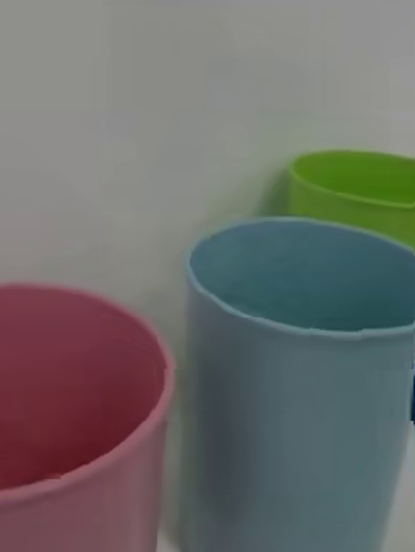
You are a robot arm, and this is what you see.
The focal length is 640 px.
- I need to know: is pixel <410, 280> over 78 cm from the camera? (Y/N)
- N
- depth from camera for the pink bin at pixel <4, 505>
(Unit: centimetres) Round it.
- 23 cm
- Pixel <120, 106> — depth (centimetres)? Round it.
- 48 cm
- between pixel <149, 33> and pixel <224, 191> which is further from camera
- pixel <224, 191>
- Which is more close to camera, pixel <183, 522> or pixel <359, 42>?
- pixel <183, 522>
- What depth does the camera see pixel <389, 530> at (centimetres)? Round it.
- 52 cm
- I want to know how far pixel <120, 106> is from the pink bin at pixel <4, 505>. (Unit: centimetres) Round it.
- 33 cm
- How distant is pixel <224, 191> from pixel <410, 280> (centimetres)? Round it.
- 22 cm
